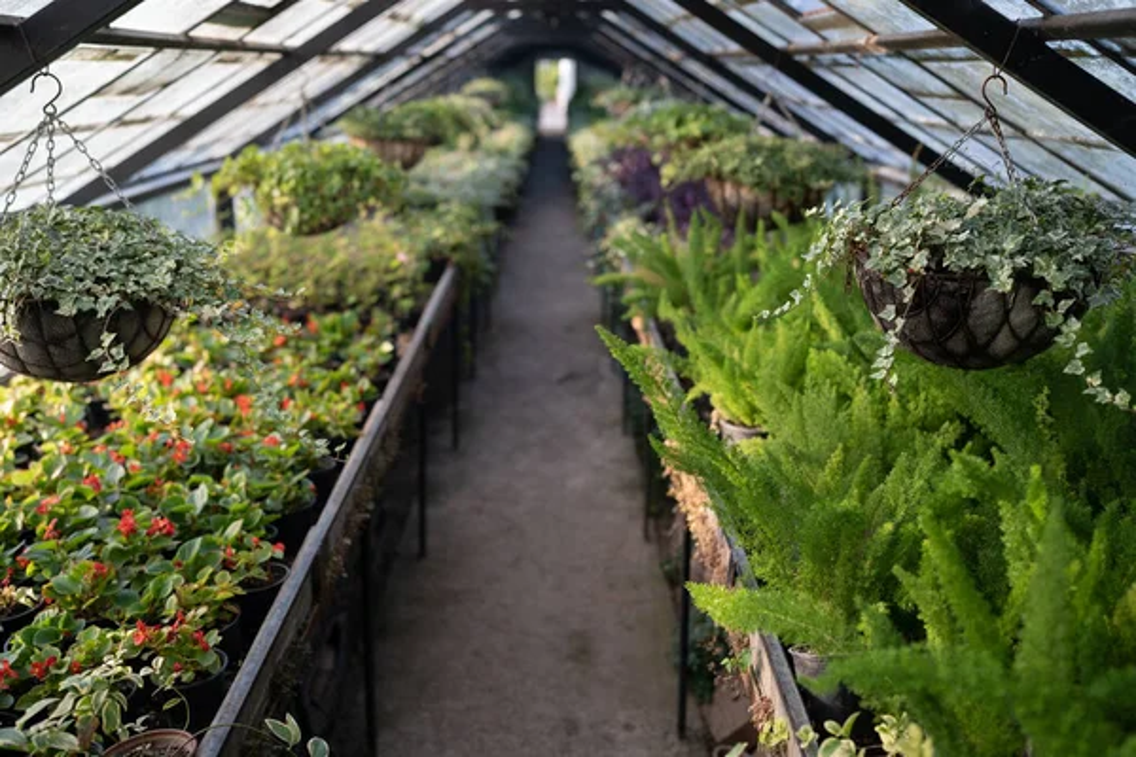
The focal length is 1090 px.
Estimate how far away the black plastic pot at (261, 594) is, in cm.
244.3
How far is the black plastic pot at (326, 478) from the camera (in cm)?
322.1
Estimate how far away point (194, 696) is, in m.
2.076
